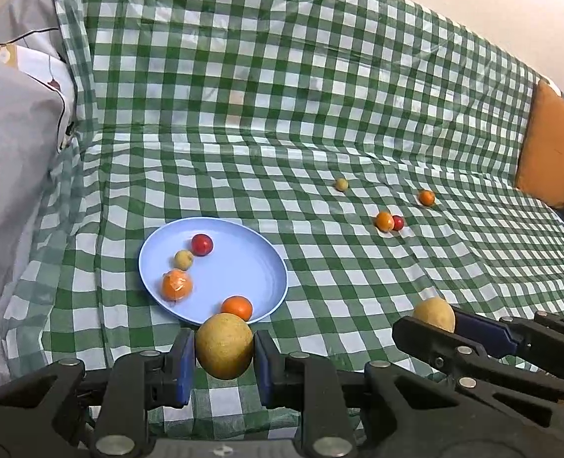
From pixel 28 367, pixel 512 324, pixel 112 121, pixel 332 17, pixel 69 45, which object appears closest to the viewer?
pixel 512 324

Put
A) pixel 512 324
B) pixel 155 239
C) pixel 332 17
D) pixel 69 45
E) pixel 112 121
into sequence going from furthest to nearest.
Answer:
pixel 332 17
pixel 112 121
pixel 69 45
pixel 155 239
pixel 512 324

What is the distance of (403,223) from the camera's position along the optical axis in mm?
710

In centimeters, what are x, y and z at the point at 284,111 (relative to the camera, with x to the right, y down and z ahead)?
(1.0, -27.3, 83.0)

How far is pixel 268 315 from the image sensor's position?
45.9cm

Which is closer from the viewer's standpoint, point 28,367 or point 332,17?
point 28,367

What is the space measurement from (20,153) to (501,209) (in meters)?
1.157

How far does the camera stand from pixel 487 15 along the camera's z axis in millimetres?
913

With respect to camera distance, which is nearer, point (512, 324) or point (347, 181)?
point (512, 324)

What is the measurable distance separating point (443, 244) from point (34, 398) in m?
0.759

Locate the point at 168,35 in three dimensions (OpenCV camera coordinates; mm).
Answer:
(-218, -400, 657)

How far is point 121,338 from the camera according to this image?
0.363 m

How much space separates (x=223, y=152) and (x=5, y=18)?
55.3 cm

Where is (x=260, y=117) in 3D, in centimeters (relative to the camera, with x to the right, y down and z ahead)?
(-4.4, -25.6, 82.2)

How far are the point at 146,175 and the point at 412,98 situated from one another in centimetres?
71.0

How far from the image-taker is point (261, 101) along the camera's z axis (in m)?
0.803

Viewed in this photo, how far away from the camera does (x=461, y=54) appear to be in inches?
35.12

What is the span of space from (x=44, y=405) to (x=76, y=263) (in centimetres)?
40.1

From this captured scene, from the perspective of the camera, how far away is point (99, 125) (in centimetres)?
68.1

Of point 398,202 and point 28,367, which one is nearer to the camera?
point 28,367

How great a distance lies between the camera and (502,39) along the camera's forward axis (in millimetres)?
963

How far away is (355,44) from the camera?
2.619 ft

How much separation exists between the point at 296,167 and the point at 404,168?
31.6 cm
